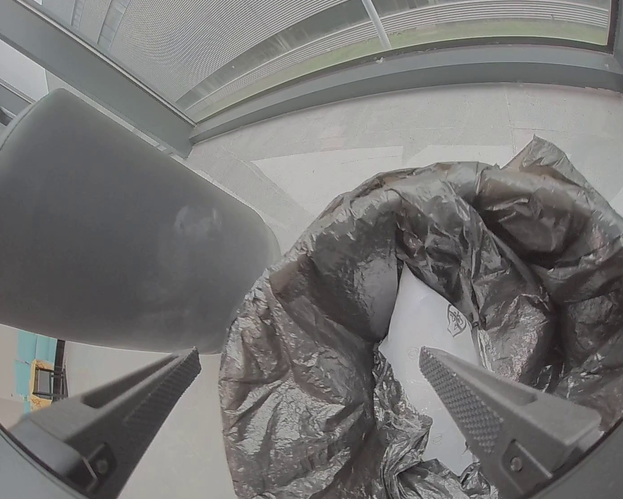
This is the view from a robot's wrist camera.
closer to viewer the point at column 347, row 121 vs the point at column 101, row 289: point at column 101, row 289
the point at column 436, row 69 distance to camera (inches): 13.2
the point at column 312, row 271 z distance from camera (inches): 4.9
